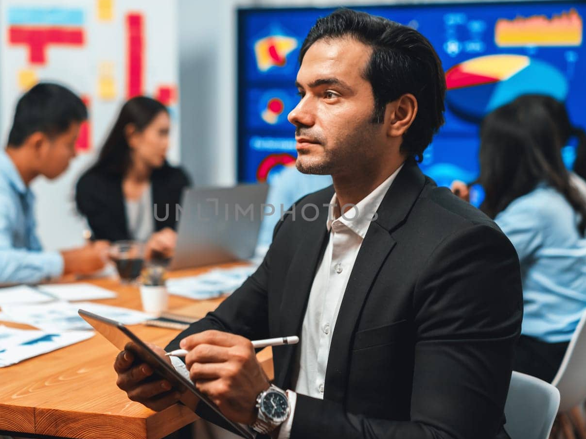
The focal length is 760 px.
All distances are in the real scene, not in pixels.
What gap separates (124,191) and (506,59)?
1.99 m

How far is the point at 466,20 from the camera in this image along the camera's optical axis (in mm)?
3864

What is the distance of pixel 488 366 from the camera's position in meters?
1.14

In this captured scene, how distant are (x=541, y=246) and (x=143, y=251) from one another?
4.55ft

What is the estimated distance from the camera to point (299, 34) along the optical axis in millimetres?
4144

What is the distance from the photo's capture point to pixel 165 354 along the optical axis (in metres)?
1.28

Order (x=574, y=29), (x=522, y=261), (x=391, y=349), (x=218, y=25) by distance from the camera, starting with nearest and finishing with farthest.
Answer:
(x=391, y=349) → (x=522, y=261) → (x=574, y=29) → (x=218, y=25)

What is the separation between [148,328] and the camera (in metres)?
1.88

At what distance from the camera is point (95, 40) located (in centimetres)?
412

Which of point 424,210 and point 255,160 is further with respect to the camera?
point 255,160

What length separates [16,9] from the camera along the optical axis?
13.3 ft

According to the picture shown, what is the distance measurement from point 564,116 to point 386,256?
170 centimetres

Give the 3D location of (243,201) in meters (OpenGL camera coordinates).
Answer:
(-0.17, 0.06, -2.65)

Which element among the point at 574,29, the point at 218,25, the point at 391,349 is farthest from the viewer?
the point at 218,25

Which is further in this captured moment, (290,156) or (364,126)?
(290,156)

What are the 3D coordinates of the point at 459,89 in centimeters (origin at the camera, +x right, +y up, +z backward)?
(85, 66, -390)

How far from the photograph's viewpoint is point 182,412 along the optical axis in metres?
1.38

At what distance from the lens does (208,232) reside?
264cm

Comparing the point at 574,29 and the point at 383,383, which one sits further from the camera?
the point at 574,29

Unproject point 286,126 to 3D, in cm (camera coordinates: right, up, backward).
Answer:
(-4, 52, -421)

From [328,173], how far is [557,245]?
53.7 inches

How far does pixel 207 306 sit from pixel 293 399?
98 cm

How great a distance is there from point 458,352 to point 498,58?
9.79 ft
